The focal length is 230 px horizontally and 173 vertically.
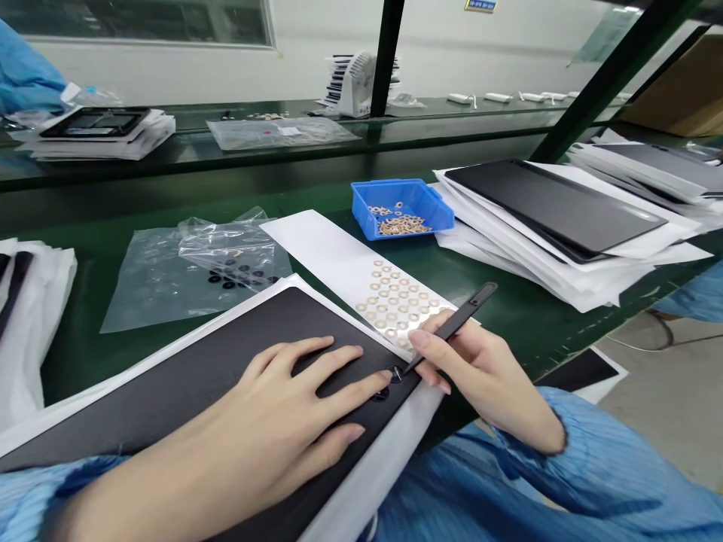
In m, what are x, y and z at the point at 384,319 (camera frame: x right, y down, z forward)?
(0.026, 0.072, 0.265)

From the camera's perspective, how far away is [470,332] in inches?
6.77

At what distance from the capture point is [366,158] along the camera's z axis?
42.46 inches

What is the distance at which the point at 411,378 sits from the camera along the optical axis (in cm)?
18.1

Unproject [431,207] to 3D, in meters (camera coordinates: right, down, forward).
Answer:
(0.108, -0.131, 0.368)

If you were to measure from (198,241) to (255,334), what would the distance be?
0.221 meters

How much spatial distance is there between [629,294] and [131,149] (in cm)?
95.2

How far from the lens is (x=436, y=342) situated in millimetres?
162

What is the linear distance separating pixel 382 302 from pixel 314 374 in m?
0.149

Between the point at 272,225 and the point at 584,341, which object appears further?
the point at 272,225

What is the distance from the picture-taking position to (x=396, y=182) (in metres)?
0.377

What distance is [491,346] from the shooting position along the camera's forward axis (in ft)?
0.525

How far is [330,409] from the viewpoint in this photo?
0.455 feet

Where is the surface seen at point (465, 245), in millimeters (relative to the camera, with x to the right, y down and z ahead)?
(148, -49, 341)

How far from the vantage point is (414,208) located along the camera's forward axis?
16.25 inches

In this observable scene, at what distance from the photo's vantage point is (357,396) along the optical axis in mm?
148

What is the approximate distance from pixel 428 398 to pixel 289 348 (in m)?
0.119

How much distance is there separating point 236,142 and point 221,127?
16.6 cm

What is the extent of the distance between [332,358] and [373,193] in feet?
1.096
